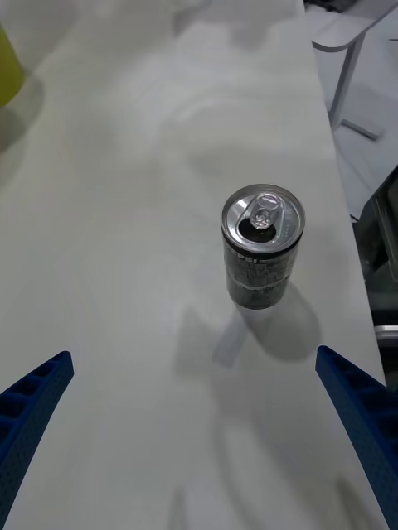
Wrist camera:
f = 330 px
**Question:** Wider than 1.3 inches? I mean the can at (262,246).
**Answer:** yes

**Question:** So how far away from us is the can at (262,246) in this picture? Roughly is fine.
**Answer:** roughly 0.20 metres

